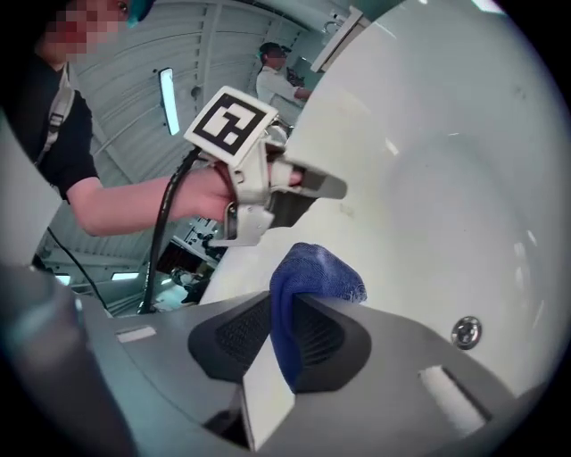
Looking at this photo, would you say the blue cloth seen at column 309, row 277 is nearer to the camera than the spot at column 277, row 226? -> yes
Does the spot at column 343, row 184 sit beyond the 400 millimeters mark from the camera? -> no
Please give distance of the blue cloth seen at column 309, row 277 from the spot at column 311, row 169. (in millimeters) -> 110 millimeters
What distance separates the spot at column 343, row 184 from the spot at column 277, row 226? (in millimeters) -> Just about 109 millimeters.
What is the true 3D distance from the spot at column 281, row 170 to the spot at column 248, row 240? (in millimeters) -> Around 86 millimeters, point to point.
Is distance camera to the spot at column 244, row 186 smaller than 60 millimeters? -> no
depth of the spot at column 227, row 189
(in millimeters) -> Maybe 136 millimeters.
